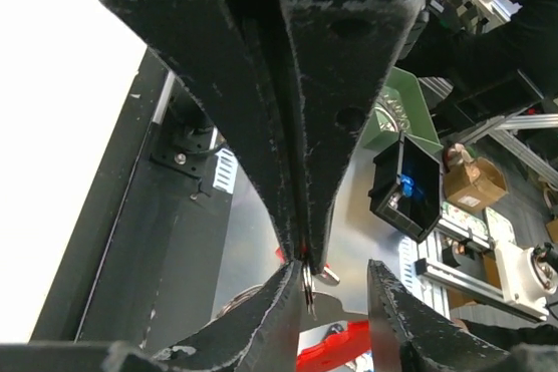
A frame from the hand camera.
### Compared with the black bin at x=414, y=193, is the green bin at x=399, y=112 down or up in the picture?
up

### Which way in the image, up or down, should the robot move the box at x=473, y=182 to put it at the green bin at x=399, y=112?
up

### Can you confirm whether the black bin at x=414, y=193 is wider than 9 centimeters? Reply YES or NO.
YES.

### Relative to where the black bin at x=414, y=193 is, is the box at x=473, y=182 farther from the lens or closer to it?
farther

### Is the green bin at x=399, y=112 closer to the camera than the box at x=473, y=182? Answer closer if so, farther if not.
closer

